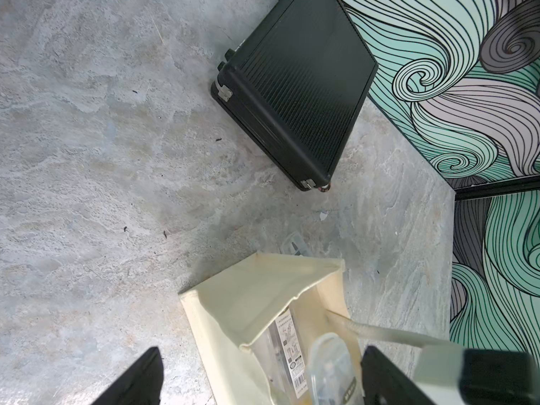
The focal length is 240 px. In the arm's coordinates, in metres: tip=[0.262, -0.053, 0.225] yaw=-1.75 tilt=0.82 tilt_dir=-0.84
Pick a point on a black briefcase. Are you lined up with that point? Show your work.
Black briefcase: at (291, 85)
Spot straight below the gripper: (158, 290)
Gap right in the picture ≈ 0.152 m
Gap up in the picture ≈ 0.263 m
Picture right, in the arm's axes = (cos(yaw), sin(yaw)) = (cos(-1.75), sin(-1.75)) = (-0.178, -0.984)
Picture up, in the arm's axes = (-sin(yaw), cos(yaw)) = (0.984, -0.178)
Move = gap right × picture right + gap up × picture up = 0.152 × (-0.178, -0.984) + 0.263 × (0.984, -0.178) = (0.232, -0.196) m
Goal = tip + move = (0.262, -0.053) + (0.232, -0.196) = (0.494, -0.249) m
Length of the move = √(0.232² + (-0.196)²) = 0.304 m
Lined up (within 0.02 m)? 0.304 ≥ 0.02, so no
